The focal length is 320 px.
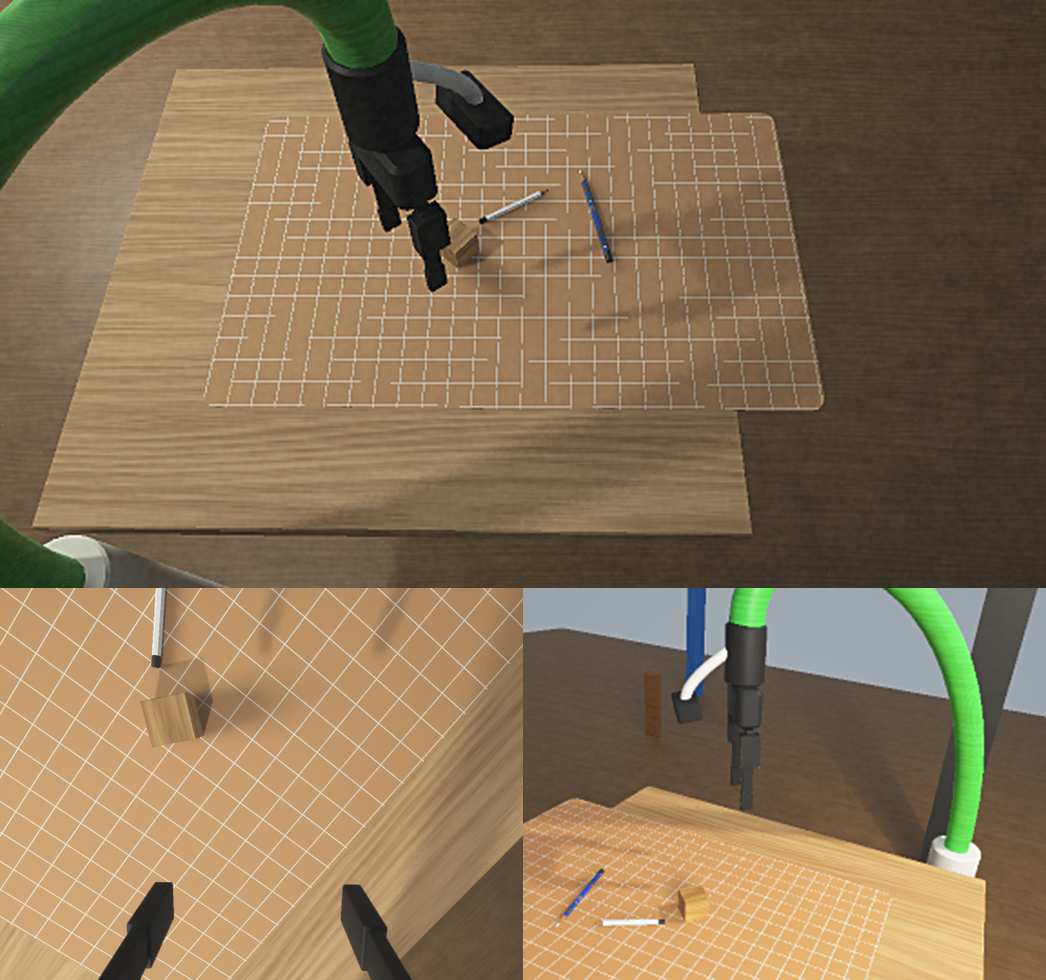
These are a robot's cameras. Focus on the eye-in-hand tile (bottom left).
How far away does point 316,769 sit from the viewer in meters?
0.283

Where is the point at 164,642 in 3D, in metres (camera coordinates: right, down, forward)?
(-0.079, -0.116, 0.259)

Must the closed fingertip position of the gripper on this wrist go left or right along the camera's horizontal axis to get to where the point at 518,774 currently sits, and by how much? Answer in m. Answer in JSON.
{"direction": "right", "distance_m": 0.234}

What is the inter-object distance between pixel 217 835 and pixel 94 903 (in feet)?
0.460

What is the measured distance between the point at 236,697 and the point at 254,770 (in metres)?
0.064

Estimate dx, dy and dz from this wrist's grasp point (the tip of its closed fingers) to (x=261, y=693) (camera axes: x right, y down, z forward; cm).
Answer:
(0.2, -12.8, 13.1)

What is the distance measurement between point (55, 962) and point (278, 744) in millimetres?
315

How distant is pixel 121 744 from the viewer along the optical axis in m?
0.276

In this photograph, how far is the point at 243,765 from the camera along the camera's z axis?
0.925ft

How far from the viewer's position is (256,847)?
11.75 inches

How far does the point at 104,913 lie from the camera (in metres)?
0.311

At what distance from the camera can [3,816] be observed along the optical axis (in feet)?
0.947

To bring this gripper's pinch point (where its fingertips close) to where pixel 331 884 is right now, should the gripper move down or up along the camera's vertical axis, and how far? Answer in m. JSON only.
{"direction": "down", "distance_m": 0.047}

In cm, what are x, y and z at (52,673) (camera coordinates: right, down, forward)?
(-17.4, -9.2, 26.3)

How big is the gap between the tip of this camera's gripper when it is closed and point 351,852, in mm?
185

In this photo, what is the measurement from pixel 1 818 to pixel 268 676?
10.74 inches

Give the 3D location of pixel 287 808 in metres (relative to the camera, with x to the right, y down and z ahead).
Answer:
(0.024, 0.022, 0.291)

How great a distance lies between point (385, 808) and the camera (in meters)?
0.292

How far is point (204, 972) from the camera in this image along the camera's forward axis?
1.074 ft

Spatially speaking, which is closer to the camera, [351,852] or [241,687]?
[241,687]

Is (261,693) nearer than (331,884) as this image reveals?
Yes

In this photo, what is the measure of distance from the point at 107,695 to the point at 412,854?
1.020 feet

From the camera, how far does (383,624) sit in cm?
25.9

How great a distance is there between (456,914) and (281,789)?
1054mm
